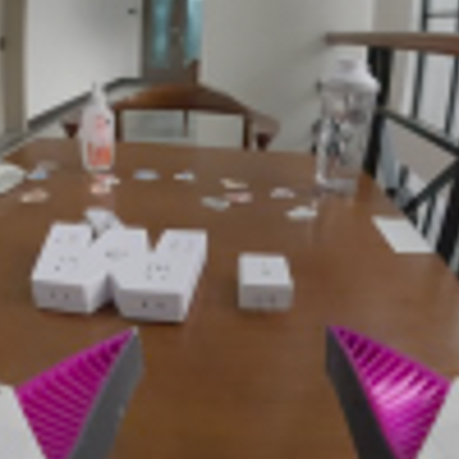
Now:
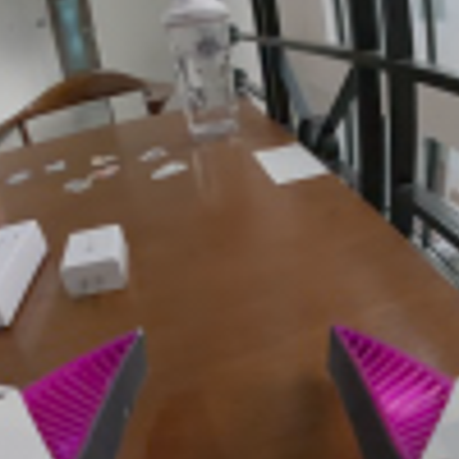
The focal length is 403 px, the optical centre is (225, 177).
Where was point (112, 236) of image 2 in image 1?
[281, 266]
